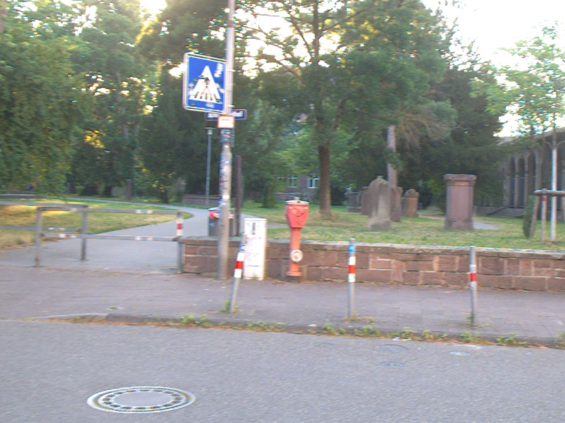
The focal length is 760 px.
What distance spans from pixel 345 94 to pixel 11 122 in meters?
11.1

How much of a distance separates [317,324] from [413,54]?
84.7 feet

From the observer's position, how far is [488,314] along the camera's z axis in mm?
9969

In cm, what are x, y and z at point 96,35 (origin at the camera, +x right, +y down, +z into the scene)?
(-1737, -1572, 7187)

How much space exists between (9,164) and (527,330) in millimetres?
18556

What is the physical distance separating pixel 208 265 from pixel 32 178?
549 inches

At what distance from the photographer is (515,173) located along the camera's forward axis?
61494 millimetres

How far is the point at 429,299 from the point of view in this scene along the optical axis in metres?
10.9

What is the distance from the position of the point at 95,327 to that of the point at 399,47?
21911 mm

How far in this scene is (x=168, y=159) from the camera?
53.9 meters

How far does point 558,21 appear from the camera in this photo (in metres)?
16.8

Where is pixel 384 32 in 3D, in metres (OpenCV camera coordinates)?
(3.83, -6.39, 27.96)

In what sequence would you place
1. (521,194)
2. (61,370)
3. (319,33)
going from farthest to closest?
1. (521,194)
2. (319,33)
3. (61,370)

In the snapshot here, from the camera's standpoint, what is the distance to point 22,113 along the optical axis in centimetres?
2416

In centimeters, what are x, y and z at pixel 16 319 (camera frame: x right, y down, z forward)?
(-324, 126, 951)

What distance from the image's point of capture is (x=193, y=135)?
174 feet

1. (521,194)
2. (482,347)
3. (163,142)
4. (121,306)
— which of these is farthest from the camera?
(521,194)

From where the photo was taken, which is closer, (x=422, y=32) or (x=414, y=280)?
(x=414, y=280)

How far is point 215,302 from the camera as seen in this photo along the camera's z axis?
10.4 meters

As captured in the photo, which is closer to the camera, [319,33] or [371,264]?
[371,264]

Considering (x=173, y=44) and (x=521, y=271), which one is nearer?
(x=521, y=271)

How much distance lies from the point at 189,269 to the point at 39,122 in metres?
14.1

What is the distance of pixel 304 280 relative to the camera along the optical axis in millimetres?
12301
